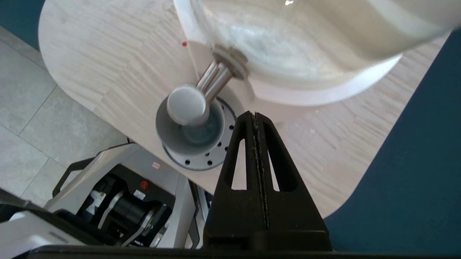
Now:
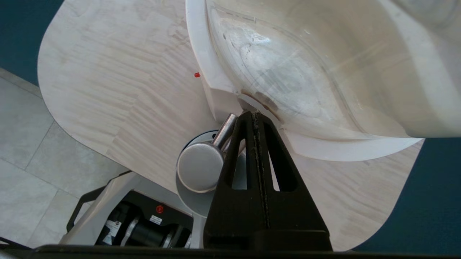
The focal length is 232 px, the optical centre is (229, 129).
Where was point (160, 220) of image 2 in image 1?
[143, 195]
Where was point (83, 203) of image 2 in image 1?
[71, 172]
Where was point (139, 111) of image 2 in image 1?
[129, 75]
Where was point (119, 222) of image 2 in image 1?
[103, 193]
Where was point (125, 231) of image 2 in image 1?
[109, 203]
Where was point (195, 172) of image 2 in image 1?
moved
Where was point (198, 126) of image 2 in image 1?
hidden
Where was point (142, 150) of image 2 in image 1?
[127, 111]
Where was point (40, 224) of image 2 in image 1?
[27, 190]
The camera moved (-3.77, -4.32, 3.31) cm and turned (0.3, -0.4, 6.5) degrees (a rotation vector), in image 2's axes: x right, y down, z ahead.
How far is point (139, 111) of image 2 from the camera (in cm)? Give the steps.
Same point in image 1: (129, 75)
Lens distortion: small
Corrected for the turn = (129, 75) rotated by (-0.3, 0.4, -6.5) degrees = (126, 88)
Parallax in y = 88 - 111 = -23 px
Pixels from centre = 88 - 129 = -41 px
Depth = (focal length * move down - pixels from centre * move ahead) / parallax = (232 * (-4.32) - (-41) * 3.31) / (-23) = (-1002.24 - (-135.71)) / (-23) = -866.53 / (-23) = 37.7 cm
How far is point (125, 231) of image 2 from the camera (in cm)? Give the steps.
Same point in image 1: (109, 203)
Lens distortion: small
Corrected for the turn = (109, 203) rotated by (-0.3, 0.4, -6.5) degrees = (120, 217)
Parallax in y = 217 - 231 = -14 px
Pixels from centre = 217 - 129 = 88 px
Depth = (focal length * move down - pixels from centre * move ahead) / parallax = (232 * (-4.32) - 88 * 3.31) / (-14) = (-1002.24 - 291.28) / (-14) = -1293.52 / (-14) = 92.4 cm
